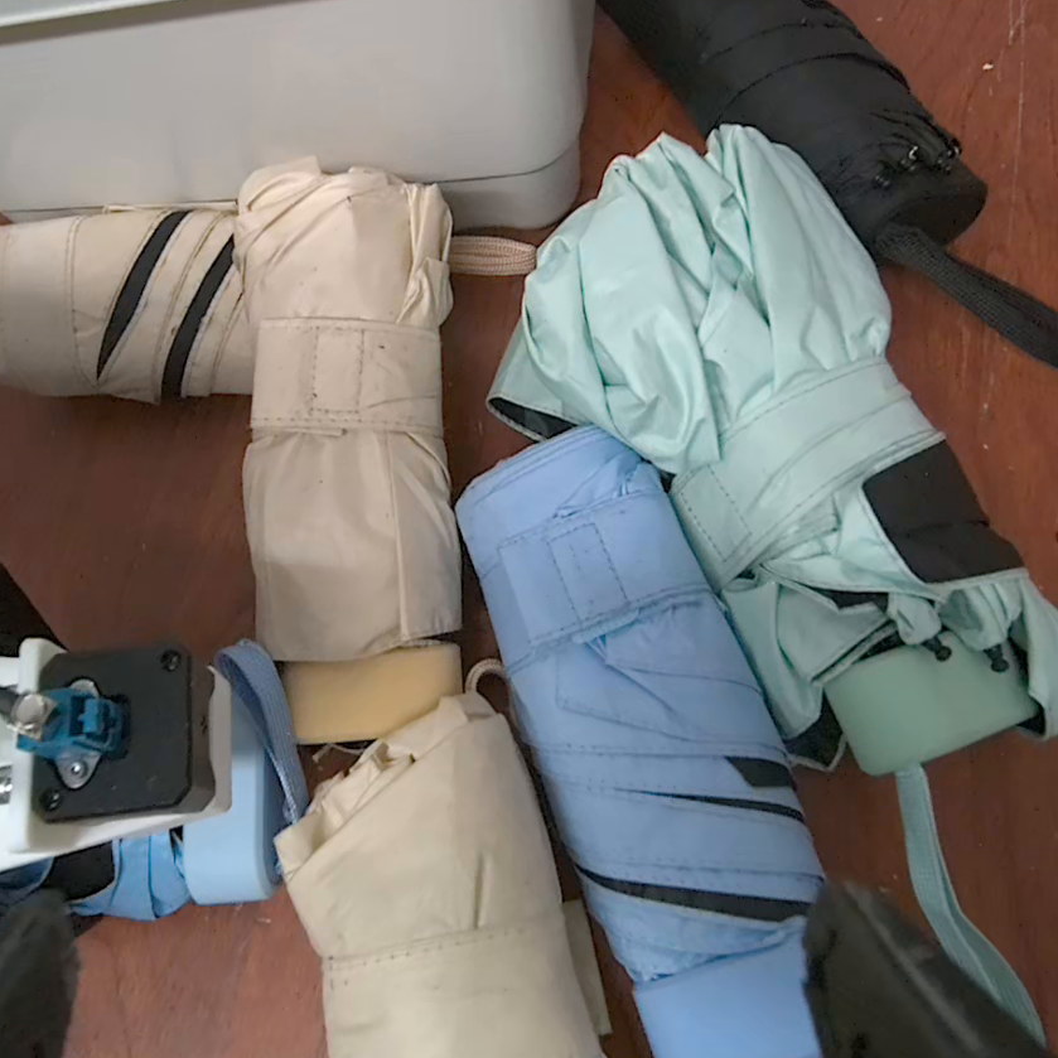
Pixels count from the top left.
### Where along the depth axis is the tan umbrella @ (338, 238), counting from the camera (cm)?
It's 25.3 centimetres away.

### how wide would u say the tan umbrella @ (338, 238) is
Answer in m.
Approximately 0.055 metres.

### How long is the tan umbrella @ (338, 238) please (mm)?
133 millimetres or so.

